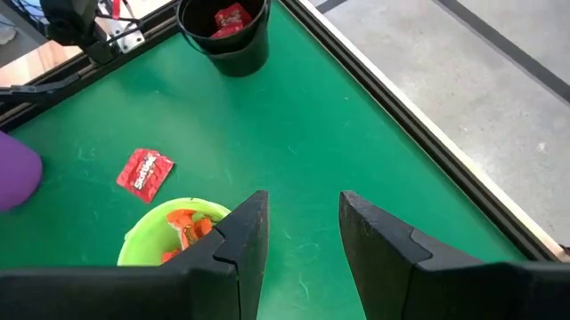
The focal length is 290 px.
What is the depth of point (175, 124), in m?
0.522
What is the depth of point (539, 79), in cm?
133.0
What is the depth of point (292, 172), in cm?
45.6
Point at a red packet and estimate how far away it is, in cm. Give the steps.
Pixel: (147, 168)
Edges: (132, 192), (158, 152)
Size in pixels = sqrt((158 - 132)^2 + (192 - 152)^2) = 48 px
True size ≈ 7.9 cm
Depth = focal length * true size / size in pixels = 290 * 7.9 / 48 = 47.7 cm
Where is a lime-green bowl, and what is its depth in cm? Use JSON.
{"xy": [151, 239], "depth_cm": 36.2}
